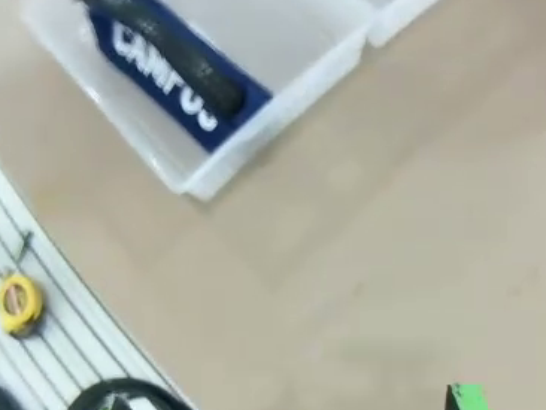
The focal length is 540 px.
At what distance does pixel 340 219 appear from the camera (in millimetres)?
488

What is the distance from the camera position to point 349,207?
0.49 meters

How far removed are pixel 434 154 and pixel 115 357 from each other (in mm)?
386

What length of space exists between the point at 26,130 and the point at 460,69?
0.44m

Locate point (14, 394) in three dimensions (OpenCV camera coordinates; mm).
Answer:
(-305, 206, 556)

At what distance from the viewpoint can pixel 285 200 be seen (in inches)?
19.96

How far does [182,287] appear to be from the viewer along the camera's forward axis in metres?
0.51

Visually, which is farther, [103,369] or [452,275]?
[103,369]

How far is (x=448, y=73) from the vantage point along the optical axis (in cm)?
49.3

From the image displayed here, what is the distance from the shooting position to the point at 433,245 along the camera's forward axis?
45.4cm

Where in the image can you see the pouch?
[173, 64]

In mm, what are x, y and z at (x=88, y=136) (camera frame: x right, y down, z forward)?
(-208, -81, 591)

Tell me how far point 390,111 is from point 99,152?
312 mm

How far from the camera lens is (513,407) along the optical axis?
39.2cm

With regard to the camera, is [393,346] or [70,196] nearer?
[393,346]

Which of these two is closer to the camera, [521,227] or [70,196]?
[521,227]

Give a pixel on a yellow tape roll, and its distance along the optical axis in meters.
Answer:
(18, 298), 0.583 meters

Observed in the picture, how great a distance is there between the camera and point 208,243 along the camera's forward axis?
1.695 ft

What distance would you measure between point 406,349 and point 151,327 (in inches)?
9.56
